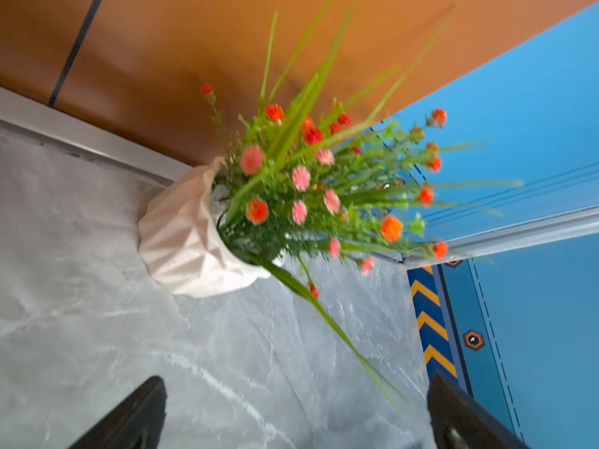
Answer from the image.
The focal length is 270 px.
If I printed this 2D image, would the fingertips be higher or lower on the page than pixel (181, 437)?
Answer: higher
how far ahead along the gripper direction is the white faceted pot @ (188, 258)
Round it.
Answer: around 9 cm
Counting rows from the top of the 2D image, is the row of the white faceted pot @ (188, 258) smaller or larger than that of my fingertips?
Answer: smaller
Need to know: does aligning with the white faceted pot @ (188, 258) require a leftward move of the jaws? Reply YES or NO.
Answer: YES
